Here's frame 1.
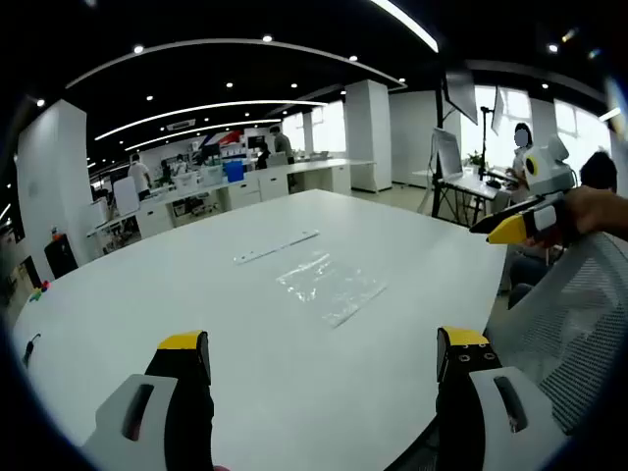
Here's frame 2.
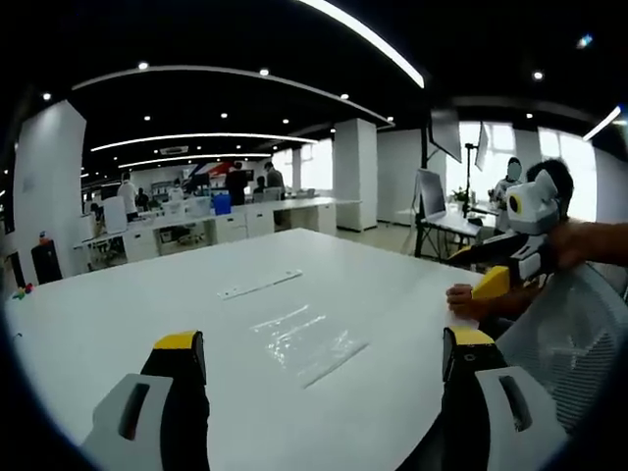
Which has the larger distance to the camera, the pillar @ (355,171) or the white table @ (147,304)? The pillar
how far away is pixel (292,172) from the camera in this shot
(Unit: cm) Roughly 632.6 cm
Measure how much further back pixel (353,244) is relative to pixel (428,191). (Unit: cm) Roughly 18.6 cm
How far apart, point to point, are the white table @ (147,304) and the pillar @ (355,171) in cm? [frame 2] Roughly 462.3 cm
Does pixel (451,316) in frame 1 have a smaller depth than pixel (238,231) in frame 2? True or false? True
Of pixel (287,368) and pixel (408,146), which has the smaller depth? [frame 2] Pixel (287,368)
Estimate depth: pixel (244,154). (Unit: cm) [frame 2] Roughly 588.7 cm
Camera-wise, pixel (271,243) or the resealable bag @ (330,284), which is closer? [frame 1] The resealable bag @ (330,284)
